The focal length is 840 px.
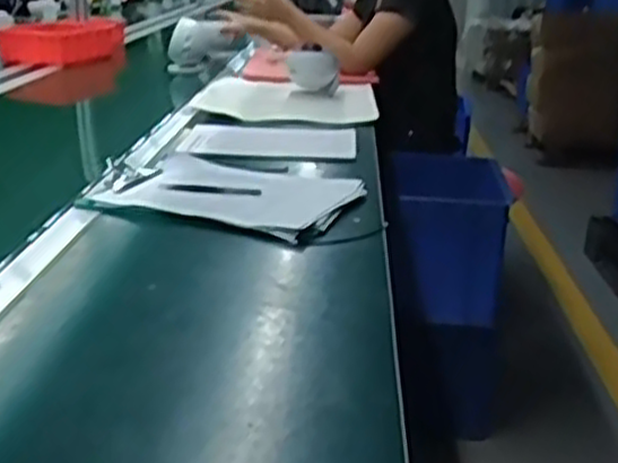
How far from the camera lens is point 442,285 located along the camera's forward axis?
176.1cm

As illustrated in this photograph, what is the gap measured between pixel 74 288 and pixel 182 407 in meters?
0.219

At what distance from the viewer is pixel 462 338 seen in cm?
179.5

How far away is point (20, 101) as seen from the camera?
220.9cm

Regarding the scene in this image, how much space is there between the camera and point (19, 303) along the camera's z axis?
752mm

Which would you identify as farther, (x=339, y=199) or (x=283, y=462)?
(x=339, y=199)

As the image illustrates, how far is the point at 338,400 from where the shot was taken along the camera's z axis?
24.40 inches

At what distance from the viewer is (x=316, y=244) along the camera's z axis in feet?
3.047

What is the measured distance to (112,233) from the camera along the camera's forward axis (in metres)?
0.928

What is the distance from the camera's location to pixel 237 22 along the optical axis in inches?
89.77

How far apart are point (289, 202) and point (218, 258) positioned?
0.558ft

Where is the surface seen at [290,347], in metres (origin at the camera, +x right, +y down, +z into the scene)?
(-0.015, 0.098, 0.705)

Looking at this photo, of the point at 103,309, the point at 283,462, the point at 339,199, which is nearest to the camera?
the point at 283,462

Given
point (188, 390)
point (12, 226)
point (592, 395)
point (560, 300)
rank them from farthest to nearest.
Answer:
point (560, 300) > point (12, 226) > point (592, 395) > point (188, 390)

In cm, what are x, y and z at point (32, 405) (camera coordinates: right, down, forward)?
(-19.8, 12.5, 60.4)

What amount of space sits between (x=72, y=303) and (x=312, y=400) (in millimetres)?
262

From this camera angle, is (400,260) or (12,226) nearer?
(400,260)

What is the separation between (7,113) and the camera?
2.185 meters

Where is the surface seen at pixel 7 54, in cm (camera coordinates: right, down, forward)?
(-76.0, -44.6, 213.3)

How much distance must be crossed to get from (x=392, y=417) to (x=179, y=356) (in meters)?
0.205

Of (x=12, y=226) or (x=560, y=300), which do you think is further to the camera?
(x=560, y=300)

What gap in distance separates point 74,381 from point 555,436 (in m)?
1.370

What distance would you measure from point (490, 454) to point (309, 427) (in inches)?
52.85
